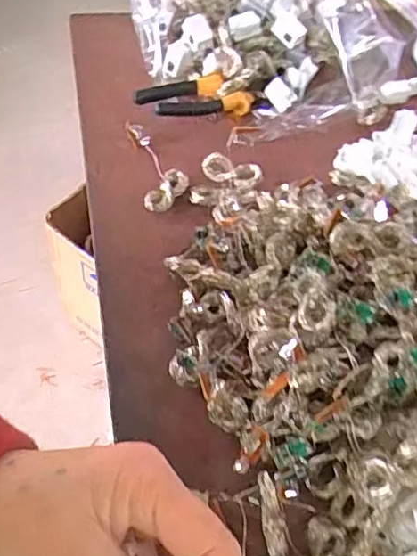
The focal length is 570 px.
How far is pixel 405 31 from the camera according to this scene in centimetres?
52.6

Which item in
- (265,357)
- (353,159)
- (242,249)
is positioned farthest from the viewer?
(353,159)

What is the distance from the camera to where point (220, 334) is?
15.23 inches

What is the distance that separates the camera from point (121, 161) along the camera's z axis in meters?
0.49

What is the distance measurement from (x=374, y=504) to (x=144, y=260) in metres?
0.23

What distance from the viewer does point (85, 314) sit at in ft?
3.79

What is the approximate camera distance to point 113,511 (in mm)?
200

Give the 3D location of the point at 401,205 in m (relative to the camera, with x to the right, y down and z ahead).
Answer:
(0.149, -0.056, 0.458)

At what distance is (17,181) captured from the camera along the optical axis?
1.38 metres

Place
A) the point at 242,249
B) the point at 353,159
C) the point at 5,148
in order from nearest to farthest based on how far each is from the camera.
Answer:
the point at 242,249 → the point at 353,159 → the point at 5,148

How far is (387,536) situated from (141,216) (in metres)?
0.29

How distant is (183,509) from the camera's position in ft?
0.64

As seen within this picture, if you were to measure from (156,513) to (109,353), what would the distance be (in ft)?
0.62

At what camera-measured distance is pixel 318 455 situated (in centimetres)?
34.5

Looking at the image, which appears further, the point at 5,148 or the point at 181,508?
the point at 5,148

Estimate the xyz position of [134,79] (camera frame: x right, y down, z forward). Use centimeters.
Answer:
(-6.8, -18.0, 53.0)

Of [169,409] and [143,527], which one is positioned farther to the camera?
[169,409]

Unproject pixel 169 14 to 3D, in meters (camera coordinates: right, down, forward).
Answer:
(-0.038, -0.251, 0.563)

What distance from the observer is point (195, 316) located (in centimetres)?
38.9

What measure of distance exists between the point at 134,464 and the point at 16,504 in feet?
0.14

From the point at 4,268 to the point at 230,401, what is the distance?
41.74 inches

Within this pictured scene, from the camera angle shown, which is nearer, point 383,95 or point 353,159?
point 353,159

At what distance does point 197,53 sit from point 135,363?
309 mm
